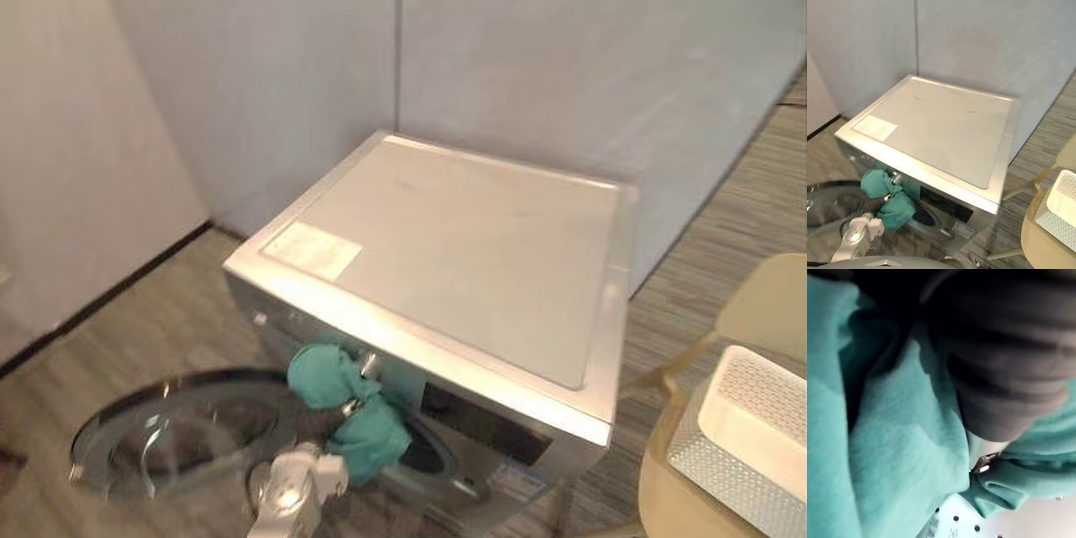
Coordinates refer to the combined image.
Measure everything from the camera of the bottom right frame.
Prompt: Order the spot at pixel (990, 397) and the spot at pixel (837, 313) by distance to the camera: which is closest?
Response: The spot at pixel (837, 313)

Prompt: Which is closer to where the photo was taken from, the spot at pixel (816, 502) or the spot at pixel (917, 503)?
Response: The spot at pixel (816, 502)

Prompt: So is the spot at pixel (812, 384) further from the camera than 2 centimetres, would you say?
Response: Yes

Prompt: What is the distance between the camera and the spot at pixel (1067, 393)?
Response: 7.1 centimetres

